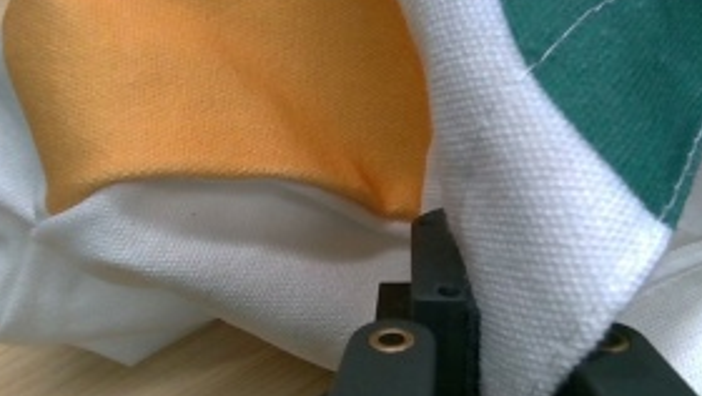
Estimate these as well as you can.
| sensor-to-surface at (244, 302) distance | 11.7 cm |
| measured depth of the surface at (299, 244) | 12.0 cm |
| the surface at (38, 6) range from camera | 11.9 cm |
| more distant: the surface at (470, 329) or the surface at (256, 297) | the surface at (256, 297) |
